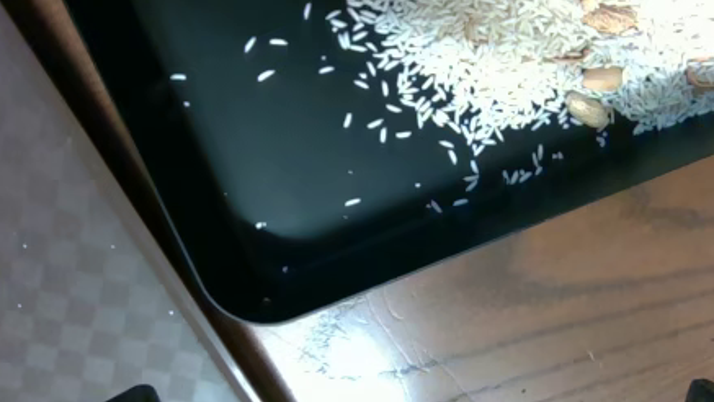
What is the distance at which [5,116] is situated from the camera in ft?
0.77

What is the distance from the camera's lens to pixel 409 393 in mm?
251

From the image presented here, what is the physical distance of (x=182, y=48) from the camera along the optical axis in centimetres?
22.8

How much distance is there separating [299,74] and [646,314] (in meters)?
0.20

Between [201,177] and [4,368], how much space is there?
128 millimetres

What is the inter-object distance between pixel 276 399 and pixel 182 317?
0.193 feet

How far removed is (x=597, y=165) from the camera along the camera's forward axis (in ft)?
0.74

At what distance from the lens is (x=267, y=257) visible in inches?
9.43

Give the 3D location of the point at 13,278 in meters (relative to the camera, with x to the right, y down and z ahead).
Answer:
(-0.148, 0.034, 0.243)

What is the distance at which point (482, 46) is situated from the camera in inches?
8.79

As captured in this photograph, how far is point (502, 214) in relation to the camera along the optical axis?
22.1 cm

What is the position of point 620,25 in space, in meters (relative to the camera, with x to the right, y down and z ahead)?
(0.112, -0.075, 0.220)

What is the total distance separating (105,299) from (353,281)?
0.375 feet

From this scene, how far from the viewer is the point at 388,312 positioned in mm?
246

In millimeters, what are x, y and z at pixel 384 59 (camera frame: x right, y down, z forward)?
(12, -59, 226)

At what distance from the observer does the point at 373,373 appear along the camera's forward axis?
0.25m

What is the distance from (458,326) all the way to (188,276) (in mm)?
124

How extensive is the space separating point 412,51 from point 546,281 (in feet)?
0.40
